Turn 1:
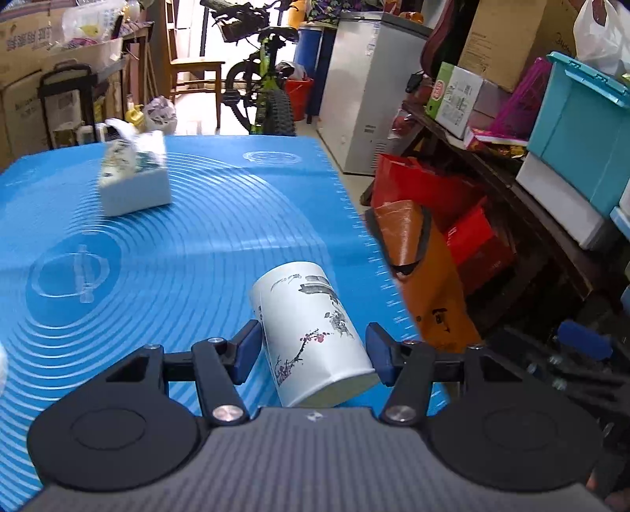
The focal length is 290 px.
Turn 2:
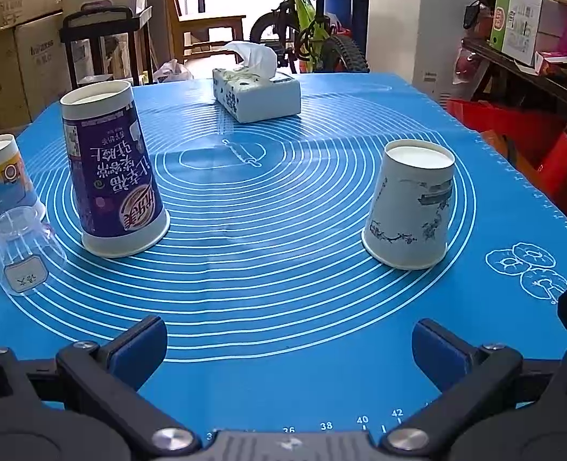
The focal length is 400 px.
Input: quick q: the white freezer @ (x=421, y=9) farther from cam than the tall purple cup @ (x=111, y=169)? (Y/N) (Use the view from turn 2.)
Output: Y
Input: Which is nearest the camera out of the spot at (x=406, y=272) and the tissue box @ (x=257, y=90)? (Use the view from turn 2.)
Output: the spot at (x=406, y=272)
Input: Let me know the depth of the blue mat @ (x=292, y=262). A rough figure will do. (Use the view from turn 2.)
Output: 290 mm
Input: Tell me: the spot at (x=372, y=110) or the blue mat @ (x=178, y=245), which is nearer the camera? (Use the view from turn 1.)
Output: the blue mat @ (x=178, y=245)
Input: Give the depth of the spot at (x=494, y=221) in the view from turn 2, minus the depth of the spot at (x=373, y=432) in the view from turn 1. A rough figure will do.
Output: 276 mm
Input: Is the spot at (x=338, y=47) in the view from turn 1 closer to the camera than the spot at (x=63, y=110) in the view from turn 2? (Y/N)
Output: N
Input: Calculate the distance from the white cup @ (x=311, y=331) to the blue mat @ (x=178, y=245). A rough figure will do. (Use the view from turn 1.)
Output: 201 mm
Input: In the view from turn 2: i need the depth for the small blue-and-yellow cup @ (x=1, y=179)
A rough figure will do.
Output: 287 mm
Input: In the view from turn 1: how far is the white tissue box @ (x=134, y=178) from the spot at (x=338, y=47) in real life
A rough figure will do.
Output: 1567 mm
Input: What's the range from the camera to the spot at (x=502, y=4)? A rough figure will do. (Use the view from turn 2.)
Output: 928 mm
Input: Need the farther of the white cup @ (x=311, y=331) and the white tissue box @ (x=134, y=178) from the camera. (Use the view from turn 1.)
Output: the white tissue box
